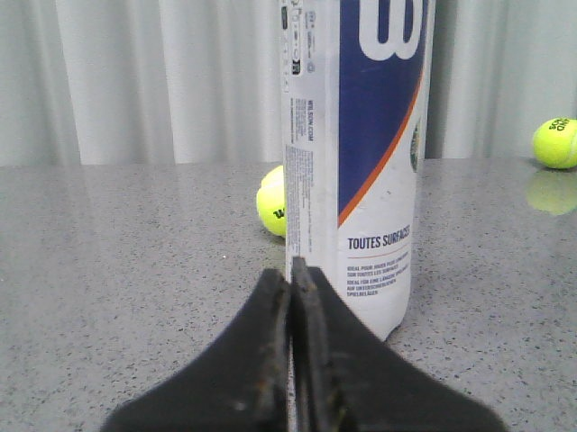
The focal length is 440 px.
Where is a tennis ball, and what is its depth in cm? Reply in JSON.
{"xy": [270, 202], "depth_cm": 37.2}
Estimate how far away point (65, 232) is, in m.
0.43
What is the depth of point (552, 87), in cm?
62.7
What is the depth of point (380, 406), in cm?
6.0
